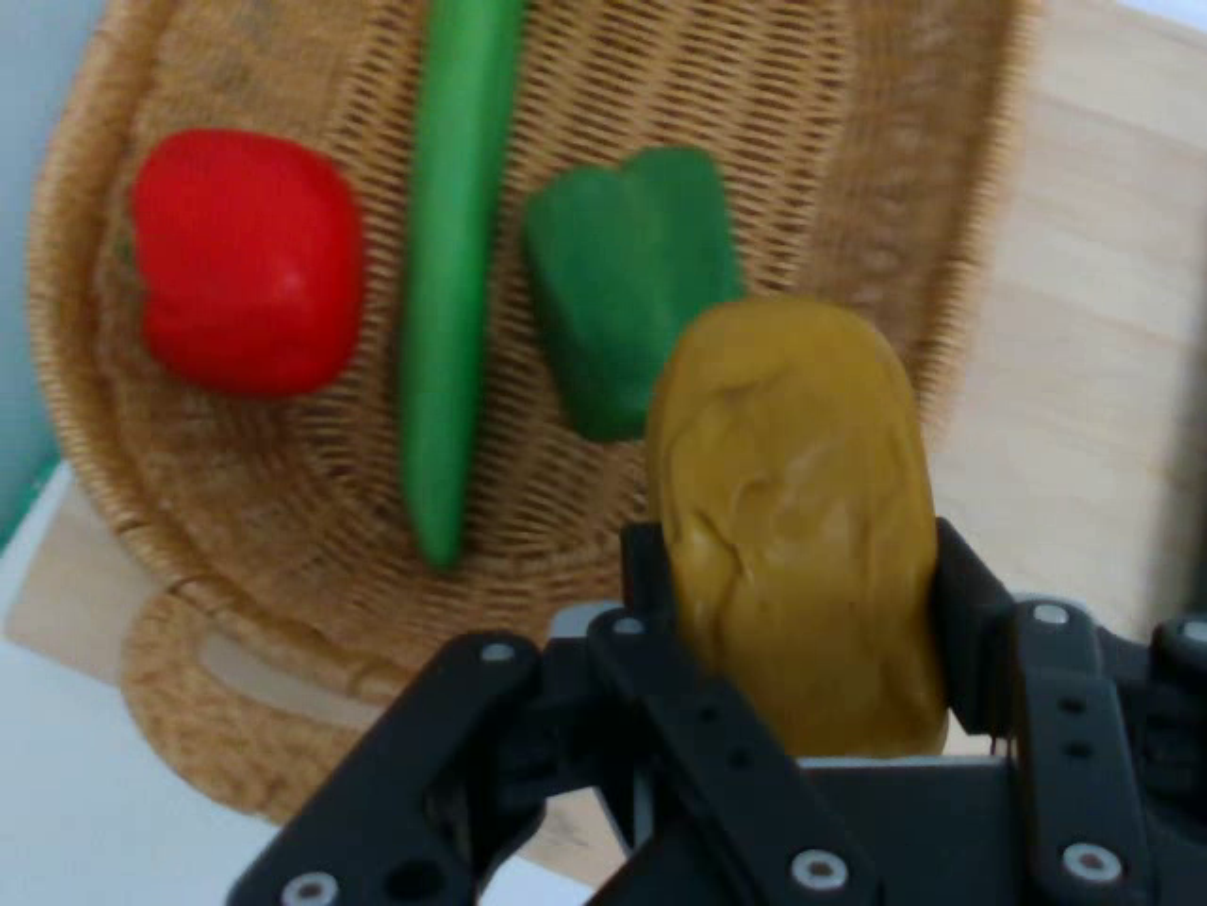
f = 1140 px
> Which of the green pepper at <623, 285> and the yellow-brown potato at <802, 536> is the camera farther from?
The green pepper.
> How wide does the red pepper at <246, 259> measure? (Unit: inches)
2.5 in.
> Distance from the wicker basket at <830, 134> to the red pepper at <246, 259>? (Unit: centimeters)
20.4 cm.
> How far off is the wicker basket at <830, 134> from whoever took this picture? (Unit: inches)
15.8 in.
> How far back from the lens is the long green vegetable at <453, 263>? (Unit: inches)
14.4 in.
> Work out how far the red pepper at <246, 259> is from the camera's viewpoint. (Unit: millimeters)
326 mm.
